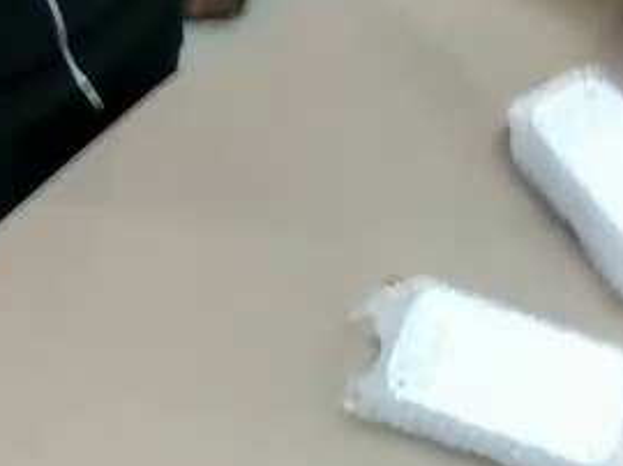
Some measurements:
Prompt: How far into the scene is the point at (328, 49), counting from the camera? In cm, please. Return JSON.
Response: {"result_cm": 63.0}

Prompt: How far back from the lens is the point at (557, 213)? In cm, please. Return JSON.
Response: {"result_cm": 55.4}

Prompt: In the actual world, the point at (591, 204) is how far from the point at (557, 213)? In cm, please. Return JSON.
Response: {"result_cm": 5.0}

Prompt: Tell me if the point at (319, 425) is nearer to the camera than 100 cm. Return JSON.
Response: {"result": true}

